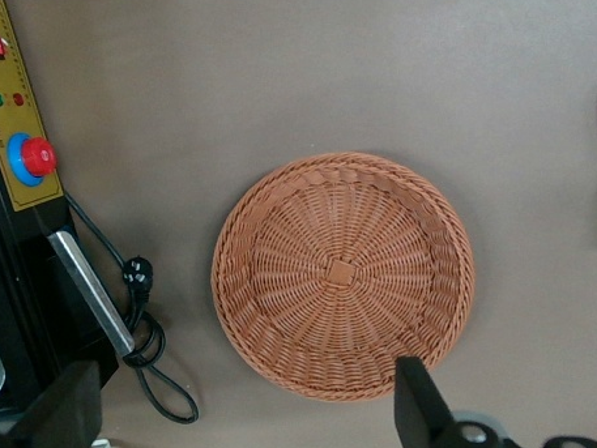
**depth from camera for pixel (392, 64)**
561 mm.

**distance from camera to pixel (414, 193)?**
545 mm.

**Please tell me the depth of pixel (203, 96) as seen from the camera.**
583 mm.

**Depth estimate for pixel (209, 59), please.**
572 mm.

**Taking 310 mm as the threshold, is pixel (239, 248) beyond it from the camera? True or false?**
True.

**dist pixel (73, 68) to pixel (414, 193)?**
416 mm.

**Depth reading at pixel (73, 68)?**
585 mm.

